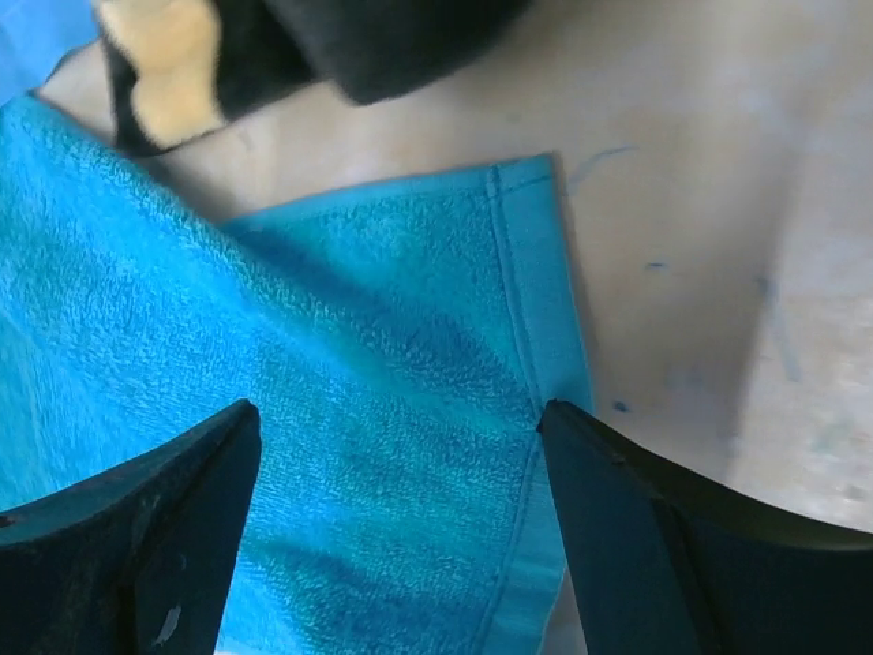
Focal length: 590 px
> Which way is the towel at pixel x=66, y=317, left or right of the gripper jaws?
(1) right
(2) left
(2) left
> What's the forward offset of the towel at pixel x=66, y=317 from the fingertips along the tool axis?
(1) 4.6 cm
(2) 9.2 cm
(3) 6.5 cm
(3) 6.5 cm
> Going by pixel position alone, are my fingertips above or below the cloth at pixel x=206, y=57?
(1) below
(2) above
(1) below
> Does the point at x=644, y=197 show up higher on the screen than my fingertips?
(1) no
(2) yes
(2) yes
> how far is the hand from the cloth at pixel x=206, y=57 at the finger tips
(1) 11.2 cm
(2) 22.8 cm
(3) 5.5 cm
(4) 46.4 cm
(1) 11.2 cm
